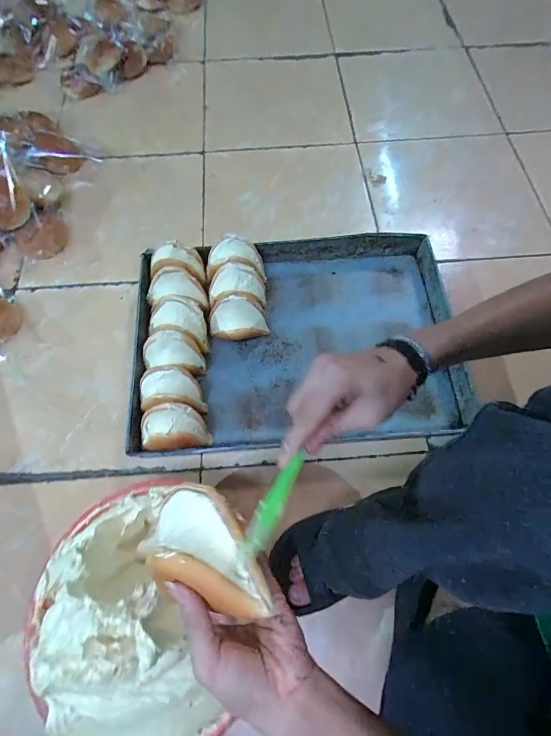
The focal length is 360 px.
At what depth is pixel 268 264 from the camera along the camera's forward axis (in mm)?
789

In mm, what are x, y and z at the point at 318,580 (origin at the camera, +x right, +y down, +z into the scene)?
(62, 306, 522)

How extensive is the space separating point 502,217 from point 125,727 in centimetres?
112.7

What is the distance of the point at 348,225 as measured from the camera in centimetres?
82.8

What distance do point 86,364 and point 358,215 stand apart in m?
0.675

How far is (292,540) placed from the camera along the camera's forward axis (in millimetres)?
568

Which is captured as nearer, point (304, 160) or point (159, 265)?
point (159, 265)

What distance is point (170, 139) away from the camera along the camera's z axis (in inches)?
40.33

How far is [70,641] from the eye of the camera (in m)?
0.383

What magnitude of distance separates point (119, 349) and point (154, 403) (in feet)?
0.689

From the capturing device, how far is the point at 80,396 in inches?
27.19

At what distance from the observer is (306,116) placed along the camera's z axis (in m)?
1.009

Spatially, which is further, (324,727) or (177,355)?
(177,355)

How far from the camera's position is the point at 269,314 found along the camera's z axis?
0.750 metres

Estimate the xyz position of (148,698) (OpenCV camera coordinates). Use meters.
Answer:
(-0.134, 0.347, 0.381)

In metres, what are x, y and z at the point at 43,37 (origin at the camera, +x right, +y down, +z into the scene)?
(-0.700, -0.995, 1.093)

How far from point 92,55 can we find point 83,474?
109.6 centimetres

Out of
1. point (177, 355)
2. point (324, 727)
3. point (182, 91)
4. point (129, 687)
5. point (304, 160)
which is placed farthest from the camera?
point (182, 91)

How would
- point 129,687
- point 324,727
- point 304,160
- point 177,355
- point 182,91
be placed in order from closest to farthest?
point 324,727, point 129,687, point 177,355, point 304,160, point 182,91

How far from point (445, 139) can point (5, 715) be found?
1.429 m

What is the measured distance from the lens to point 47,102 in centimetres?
102.3

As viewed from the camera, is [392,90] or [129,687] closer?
[129,687]

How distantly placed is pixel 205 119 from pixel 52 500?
40.49 inches
